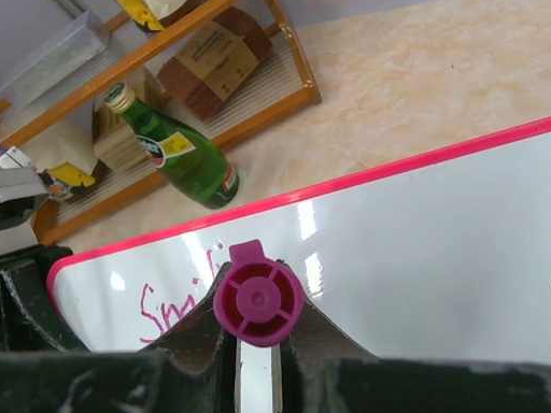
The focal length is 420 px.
Input: Would the green bottle make it through a 100 mm-wide passage? Answer yes or no.
Output: yes
Input: Can you tell how far the whiteboard is from the camera?
Output: Measured from the camera, the whiteboard is 177 mm away.
Input: From the green bottle @ x=184, y=156, how far is the whiteboard @ x=467, y=251?
Output: The whiteboard @ x=467, y=251 lies at a distance from the green bottle @ x=184, y=156 of about 341 mm.
Input: What would the green bottle measure tip to tip?
Output: The real-world length of the green bottle comes to approximately 187 mm.
Input: Which lies at a shorter distance from the camera: the green bottle or the magenta marker?
Output: When the green bottle and the magenta marker are compared by distance to the camera, the closer is the magenta marker.
